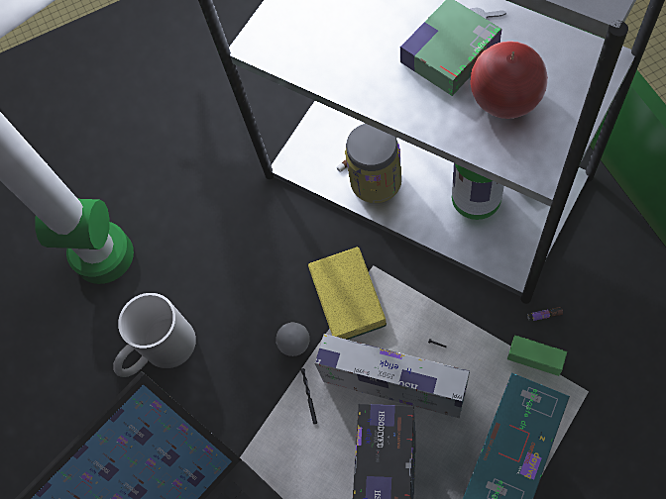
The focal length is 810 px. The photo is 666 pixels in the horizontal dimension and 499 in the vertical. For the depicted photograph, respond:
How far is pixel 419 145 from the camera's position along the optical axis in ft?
2.749

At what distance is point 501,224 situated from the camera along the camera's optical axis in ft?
3.518

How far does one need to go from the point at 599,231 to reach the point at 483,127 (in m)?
0.332

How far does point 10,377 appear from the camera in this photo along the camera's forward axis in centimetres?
107.6

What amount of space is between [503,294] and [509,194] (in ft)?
0.460

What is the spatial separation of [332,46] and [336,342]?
337mm

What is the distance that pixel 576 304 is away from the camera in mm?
1033

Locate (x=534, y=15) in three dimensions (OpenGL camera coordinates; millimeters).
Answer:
(221, 257, -876)

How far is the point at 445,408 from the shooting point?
0.961m

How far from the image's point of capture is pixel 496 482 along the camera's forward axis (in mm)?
748

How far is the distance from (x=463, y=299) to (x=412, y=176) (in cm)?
18.7

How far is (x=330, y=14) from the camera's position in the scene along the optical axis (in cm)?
90.4

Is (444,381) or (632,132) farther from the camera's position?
(632,132)

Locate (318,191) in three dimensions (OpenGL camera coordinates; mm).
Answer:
(-20, 80, -1120)

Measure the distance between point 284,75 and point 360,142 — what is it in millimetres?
178

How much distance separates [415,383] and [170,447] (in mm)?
284

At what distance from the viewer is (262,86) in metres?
1.216

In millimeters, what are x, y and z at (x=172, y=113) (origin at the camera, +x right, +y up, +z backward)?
(-237, 202, -1213)

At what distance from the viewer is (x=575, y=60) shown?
84.8 centimetres
